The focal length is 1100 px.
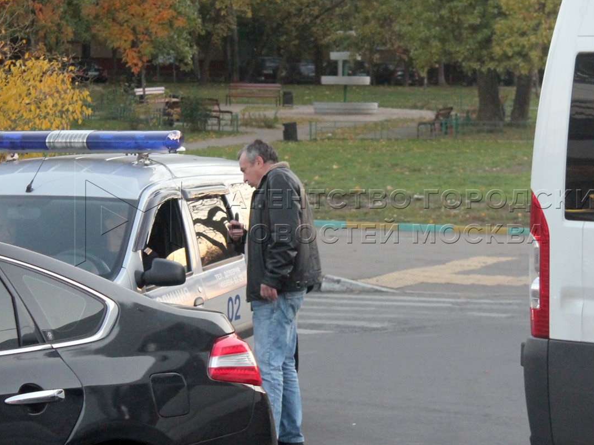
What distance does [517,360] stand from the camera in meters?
9.69

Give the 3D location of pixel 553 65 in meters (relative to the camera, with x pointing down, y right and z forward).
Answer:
(-0.76, 1.24, 5.25)

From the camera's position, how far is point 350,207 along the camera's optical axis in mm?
20989

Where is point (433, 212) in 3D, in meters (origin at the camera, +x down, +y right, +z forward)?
(-0.19, 2.55, 20.34)

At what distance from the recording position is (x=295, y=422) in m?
7.07

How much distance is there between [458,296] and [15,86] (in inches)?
305

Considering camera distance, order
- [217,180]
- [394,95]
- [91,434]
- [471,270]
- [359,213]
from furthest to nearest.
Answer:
1. [394,95]
2. [359,213]
3. [471,270]
4. [217,180]
5. [91,434]

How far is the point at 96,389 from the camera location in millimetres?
4267

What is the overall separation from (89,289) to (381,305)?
8.90 m

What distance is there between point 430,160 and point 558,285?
931 inches

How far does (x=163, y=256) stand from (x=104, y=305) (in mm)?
2807

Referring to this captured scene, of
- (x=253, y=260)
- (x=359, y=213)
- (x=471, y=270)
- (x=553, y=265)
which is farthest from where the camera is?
(x=359, y=213)

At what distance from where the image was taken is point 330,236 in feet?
61.1

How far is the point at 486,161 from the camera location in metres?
28.4

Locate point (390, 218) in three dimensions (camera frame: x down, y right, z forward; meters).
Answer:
(-0.08, 1.70, 19.82)

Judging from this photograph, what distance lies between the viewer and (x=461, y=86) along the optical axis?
7649 cm

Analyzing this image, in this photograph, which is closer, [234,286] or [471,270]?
[234,286]

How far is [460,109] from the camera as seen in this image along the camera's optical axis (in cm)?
4831

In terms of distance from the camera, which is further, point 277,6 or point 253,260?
point 277,6

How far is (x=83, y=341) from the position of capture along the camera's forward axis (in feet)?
14.3

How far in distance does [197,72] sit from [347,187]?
5397 centimetres

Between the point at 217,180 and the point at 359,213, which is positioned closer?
the point at 217,180

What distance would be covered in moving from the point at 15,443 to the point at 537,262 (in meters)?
2.59
